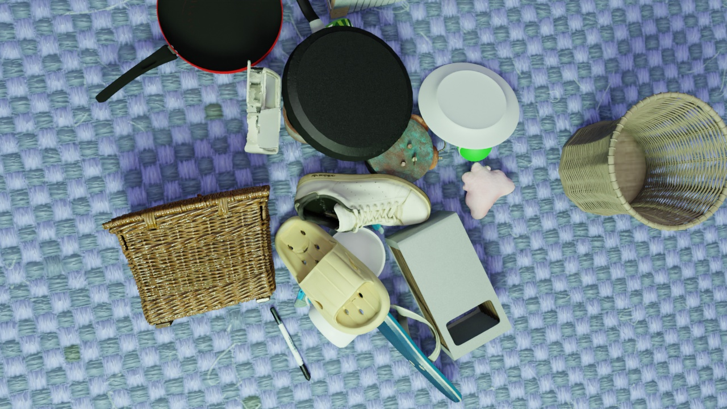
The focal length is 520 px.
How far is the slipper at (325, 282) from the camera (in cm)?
86.4
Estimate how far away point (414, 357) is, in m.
0.905
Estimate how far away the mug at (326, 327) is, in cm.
92.3
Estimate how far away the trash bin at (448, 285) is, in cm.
93.6
